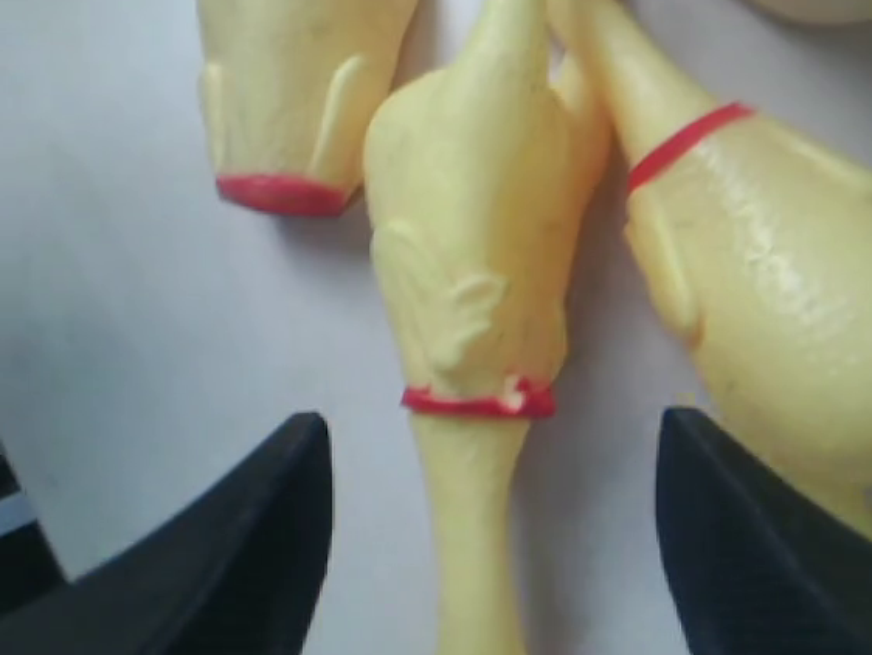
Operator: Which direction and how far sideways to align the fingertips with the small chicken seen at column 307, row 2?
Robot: Left 6.4 cm.
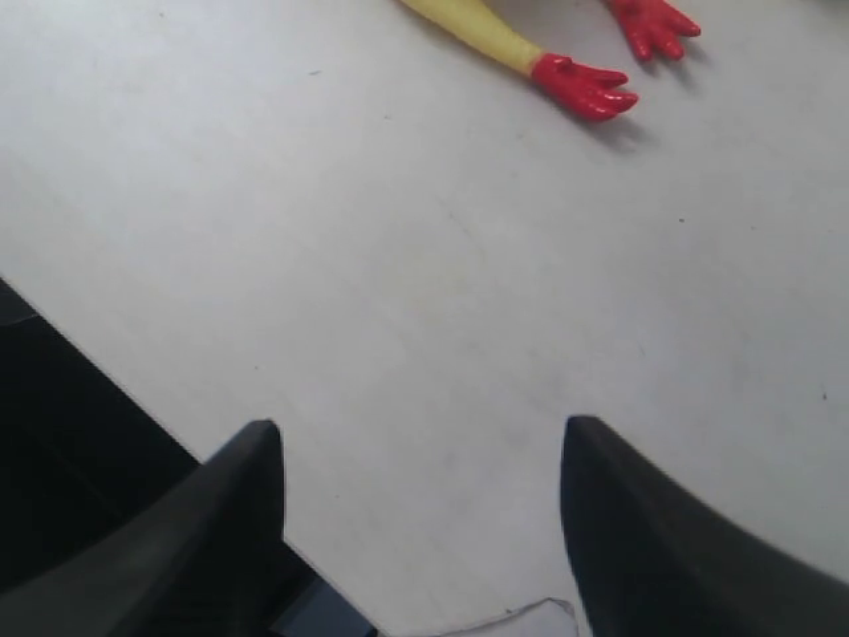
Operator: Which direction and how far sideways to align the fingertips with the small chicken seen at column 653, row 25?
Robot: Right 10.6 cm.
